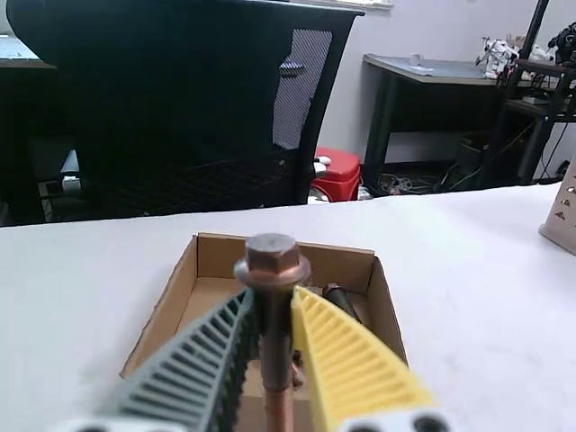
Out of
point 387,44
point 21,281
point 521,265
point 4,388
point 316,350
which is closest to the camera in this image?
point 316,350

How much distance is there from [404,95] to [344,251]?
6.026 ft

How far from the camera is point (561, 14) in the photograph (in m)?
2.03

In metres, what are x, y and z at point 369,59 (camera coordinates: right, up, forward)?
(0.397, 0.758, 1.973)

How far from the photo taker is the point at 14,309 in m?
0.32

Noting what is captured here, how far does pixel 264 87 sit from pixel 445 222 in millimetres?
336

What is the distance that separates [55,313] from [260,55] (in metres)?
0.45

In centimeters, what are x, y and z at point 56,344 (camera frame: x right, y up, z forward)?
(-16.5, -9.1, 29.2)

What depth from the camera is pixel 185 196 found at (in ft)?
2.18

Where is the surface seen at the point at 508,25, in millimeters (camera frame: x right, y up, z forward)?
(1138, 986, 2100)

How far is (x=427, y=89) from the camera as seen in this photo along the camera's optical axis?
6.655 ft

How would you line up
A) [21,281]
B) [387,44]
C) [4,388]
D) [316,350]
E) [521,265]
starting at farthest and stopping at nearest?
[387,44] → [521,265] → [21,281] → [4,388] → [316,350]

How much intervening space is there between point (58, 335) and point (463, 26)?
230.7 centimetres

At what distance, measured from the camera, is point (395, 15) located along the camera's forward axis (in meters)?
1.96

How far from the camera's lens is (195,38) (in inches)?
21.96

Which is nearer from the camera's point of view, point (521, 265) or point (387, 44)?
point (521, 265)

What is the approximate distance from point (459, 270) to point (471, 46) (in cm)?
204.9

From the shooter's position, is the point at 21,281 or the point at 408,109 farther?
the point at 408,109

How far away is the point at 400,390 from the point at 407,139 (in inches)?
87.56

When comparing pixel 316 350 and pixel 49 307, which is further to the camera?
pixel 49 307

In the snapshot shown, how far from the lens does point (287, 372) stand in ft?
0.43

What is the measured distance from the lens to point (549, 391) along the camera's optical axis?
12.12 inches

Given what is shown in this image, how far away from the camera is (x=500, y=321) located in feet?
1.25
